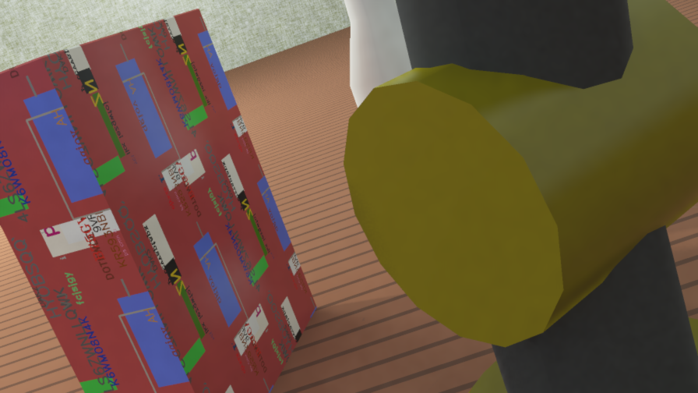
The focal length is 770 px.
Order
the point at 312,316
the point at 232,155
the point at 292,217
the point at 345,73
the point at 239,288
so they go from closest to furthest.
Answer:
the point at 239,288 → the point at 232,155 → the point at 312,316 → the point at 292,217 → the point at 345,73

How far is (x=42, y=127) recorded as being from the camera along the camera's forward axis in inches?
13.42

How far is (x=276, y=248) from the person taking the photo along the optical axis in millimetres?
501

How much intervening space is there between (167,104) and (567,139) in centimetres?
26.7

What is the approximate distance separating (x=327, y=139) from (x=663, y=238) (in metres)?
0.86

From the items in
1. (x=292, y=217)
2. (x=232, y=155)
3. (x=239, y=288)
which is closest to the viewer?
(x=239, y=288)

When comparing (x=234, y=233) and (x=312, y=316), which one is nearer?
(x=234, y=233)

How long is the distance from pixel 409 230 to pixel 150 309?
0.544 ft

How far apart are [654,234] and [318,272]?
38.6 cm

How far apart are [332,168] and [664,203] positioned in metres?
0.70

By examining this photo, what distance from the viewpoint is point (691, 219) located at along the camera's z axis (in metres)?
0.47

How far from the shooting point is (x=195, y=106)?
44.6cm

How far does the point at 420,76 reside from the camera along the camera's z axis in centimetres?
22.0

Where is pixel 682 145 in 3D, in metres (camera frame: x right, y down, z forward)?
(0.101, -0.015, 0.232)

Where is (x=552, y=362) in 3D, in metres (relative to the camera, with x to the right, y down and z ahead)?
(0.066, 0.054, 0.249)

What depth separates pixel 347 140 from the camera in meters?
0.25

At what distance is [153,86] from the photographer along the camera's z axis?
408mm

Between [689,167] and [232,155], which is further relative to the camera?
[232,155]

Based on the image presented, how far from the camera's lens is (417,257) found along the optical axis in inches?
9.95

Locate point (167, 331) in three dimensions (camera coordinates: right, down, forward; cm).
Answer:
(-8.7, 6.5, 36.5)

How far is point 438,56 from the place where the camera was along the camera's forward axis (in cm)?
22.5

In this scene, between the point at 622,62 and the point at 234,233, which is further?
the point at 234,233

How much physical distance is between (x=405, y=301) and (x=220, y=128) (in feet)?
0.54
